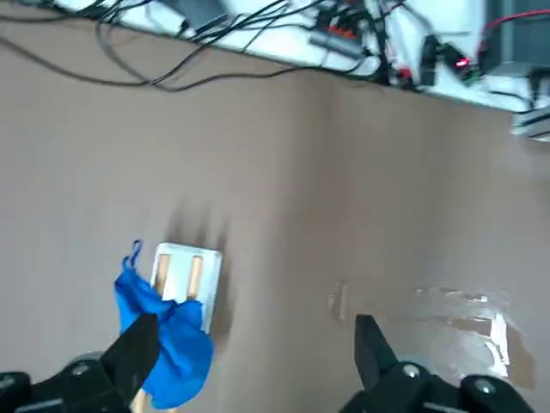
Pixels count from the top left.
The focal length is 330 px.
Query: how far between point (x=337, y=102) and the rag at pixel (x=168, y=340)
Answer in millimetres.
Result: 469 millimetres
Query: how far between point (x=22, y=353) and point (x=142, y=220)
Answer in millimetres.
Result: 281 millimetres
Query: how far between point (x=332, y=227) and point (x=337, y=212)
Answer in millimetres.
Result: 29 millimetres
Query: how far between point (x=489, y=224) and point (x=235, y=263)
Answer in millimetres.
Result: 478 millimetres
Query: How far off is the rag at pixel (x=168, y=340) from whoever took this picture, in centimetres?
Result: 40.6 centimetres
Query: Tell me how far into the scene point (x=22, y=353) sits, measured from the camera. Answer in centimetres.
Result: 53.1 centimetres
